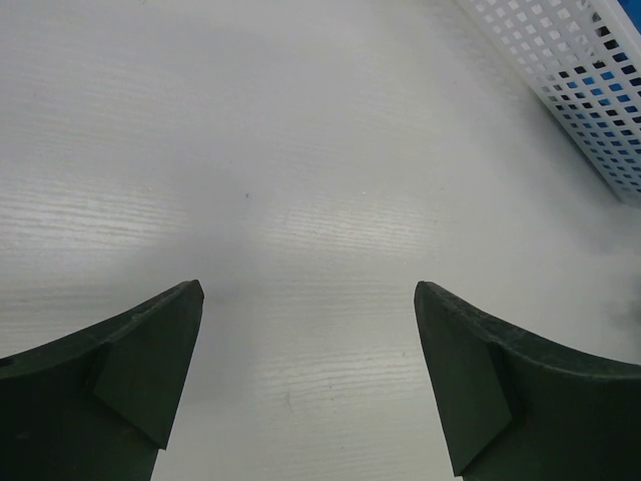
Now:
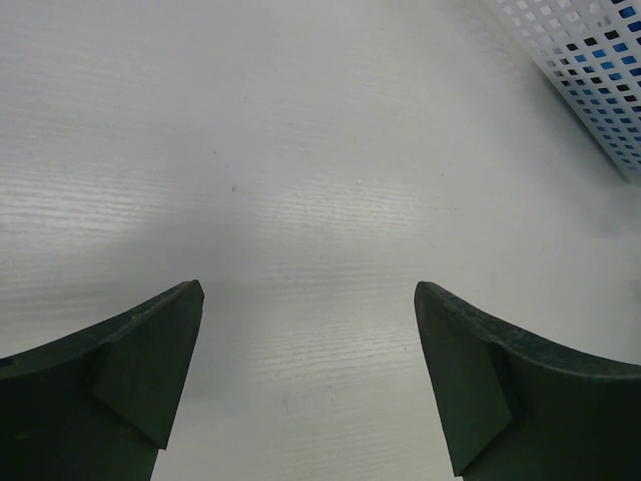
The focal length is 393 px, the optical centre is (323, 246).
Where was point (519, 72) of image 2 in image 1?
[516, 96]
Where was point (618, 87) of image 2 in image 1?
[607, 112]
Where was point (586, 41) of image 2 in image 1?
[576, 69]
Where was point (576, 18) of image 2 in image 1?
[566, 48]
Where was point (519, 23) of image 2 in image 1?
[515, 52]
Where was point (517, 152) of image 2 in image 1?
[514, 171]
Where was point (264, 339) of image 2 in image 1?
[270, 337]
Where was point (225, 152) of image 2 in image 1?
[240, 162]
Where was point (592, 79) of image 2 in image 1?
[583, 104]
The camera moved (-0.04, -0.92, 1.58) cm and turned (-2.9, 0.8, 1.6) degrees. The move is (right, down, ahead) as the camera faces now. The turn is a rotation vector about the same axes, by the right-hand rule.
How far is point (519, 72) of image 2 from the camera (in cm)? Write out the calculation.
In image 1: (516, 96)
Lens distortion: small
Corrected for the turn = (516, 96) rotated by (2.9, -0.8, -1.6) degrees = (509, 68)
Shift in x = 509 - 519 = -10 px
Pixels from centre = 509 - 323 = 186 px
Depth = (focal length * move right - pixels from centre * move ahead) / shift = (393 * (-0.04) - 186 * 1.58) / (-10) = (-15.72 - 293.88) / (-10) = -309.6 / (-10) = 31.0 cm
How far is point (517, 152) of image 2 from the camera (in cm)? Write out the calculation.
In image 1: (514, 171)
Lens distortion: small
Corrected for the turn = (514, 171) rotated by (2.9, -0.8, -1.6) degrees = (507, 145)
Shift in x = 507 - 517 = -10 px
Pixels from centre = 507 - 323 = 184 px
Depth = (focal length * move right - pixels from centre * move ahead) / shift = (393 * (-0.04) - 184 * 1.58) / (-10) = (-15.72 - 290.72) / (-10) = -306.44 / (-10) = 30.6 cm
